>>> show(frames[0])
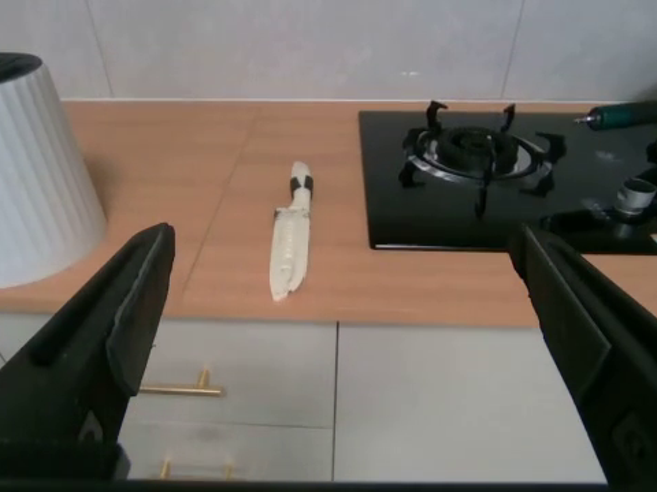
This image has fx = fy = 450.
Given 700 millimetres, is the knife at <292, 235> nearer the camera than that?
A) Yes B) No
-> A
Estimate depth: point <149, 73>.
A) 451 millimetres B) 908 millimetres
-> B
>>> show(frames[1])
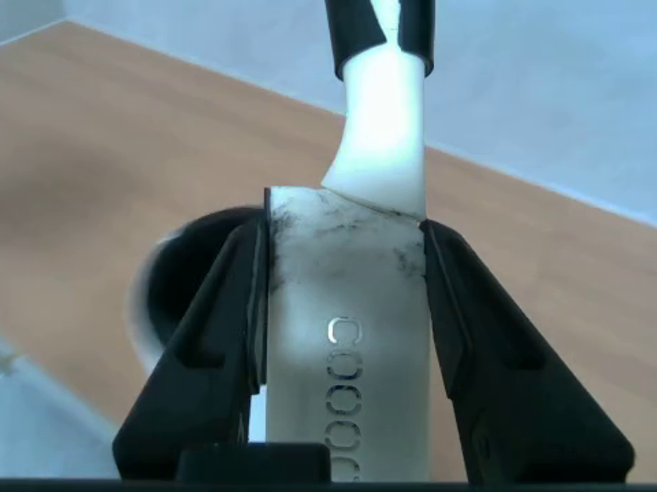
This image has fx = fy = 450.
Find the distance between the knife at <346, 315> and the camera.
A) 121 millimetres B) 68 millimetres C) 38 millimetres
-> A
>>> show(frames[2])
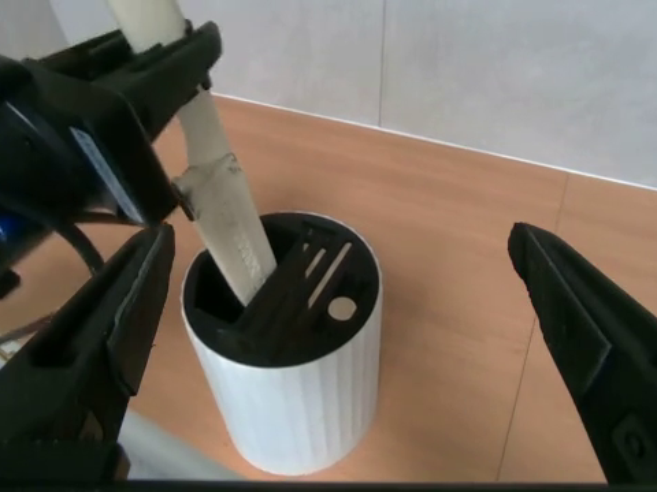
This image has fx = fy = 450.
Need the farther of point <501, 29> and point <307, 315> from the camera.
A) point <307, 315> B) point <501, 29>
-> B
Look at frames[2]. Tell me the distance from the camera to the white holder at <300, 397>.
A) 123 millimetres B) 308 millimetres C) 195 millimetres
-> B
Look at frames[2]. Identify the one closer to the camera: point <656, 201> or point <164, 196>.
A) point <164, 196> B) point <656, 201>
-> A
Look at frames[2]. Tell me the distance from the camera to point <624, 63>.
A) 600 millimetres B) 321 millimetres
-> A
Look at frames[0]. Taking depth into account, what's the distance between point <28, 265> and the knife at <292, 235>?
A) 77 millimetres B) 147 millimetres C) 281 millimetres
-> C
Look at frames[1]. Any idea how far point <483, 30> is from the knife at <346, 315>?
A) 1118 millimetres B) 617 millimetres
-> B
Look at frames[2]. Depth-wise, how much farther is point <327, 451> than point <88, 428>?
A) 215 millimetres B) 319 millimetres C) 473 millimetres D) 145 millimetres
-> B
